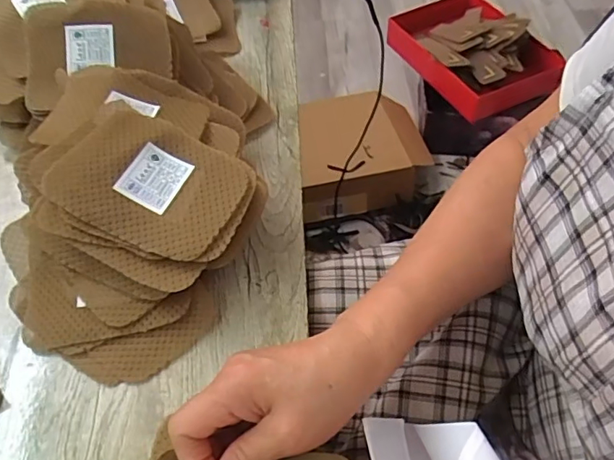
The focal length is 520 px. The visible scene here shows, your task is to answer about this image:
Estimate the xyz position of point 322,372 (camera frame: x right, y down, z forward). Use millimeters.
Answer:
(8, 77, 278)

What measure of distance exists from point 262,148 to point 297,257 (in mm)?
131

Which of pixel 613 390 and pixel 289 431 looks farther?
pixel 289 431

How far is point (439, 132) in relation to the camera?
47.11 inches

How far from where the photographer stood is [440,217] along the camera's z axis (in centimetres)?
35.9

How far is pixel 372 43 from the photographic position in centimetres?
156.0

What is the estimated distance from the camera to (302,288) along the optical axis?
40.8 cm

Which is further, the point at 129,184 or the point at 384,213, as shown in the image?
the point at 384,213

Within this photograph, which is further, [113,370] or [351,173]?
[351,173]

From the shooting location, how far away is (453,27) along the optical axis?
1.222m

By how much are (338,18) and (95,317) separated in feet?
4.503

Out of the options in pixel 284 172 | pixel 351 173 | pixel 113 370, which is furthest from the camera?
pixel 351 173

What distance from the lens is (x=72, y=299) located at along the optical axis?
388mm

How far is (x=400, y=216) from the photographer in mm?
1113

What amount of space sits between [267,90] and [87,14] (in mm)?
179

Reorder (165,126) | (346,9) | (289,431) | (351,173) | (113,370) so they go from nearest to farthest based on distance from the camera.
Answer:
(289,431) < (113,370) < (165,126) < (351,173) < (346,9)

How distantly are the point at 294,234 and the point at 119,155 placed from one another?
15.2cm

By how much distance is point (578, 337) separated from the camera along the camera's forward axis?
24.7 cm

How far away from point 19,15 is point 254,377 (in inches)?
16.32

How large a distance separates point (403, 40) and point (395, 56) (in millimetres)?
92

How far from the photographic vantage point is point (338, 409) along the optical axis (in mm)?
276

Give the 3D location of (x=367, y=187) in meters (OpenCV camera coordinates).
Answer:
(0.126, -0.088, 1.095)

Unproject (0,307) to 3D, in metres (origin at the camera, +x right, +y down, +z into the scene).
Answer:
(-0.238, 0.060, 0.402)
